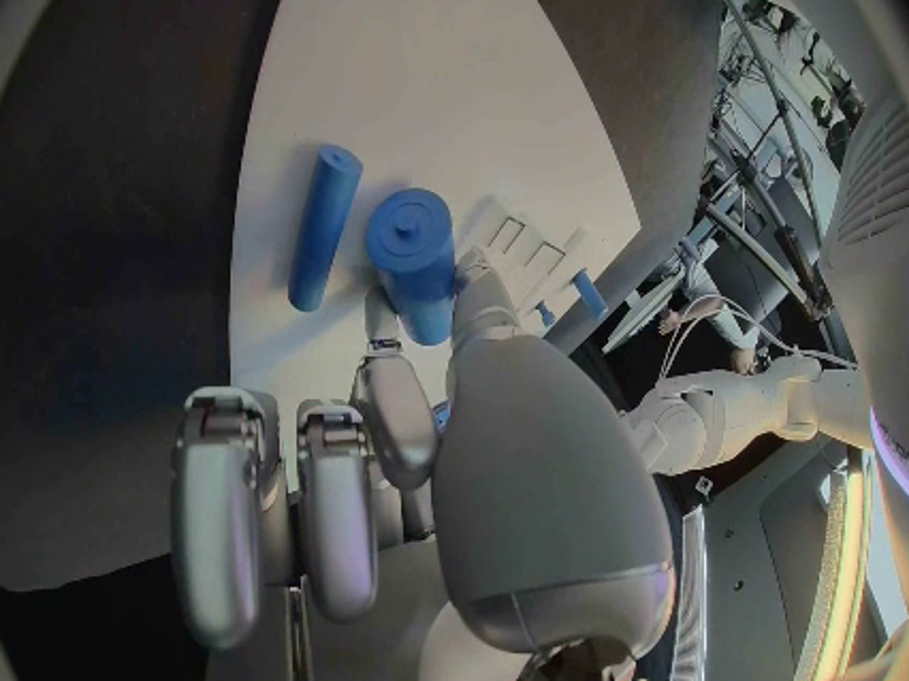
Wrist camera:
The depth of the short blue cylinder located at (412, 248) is 10cm.
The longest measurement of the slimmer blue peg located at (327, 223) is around 5cm.
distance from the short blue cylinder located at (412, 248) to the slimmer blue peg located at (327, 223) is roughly 3cm
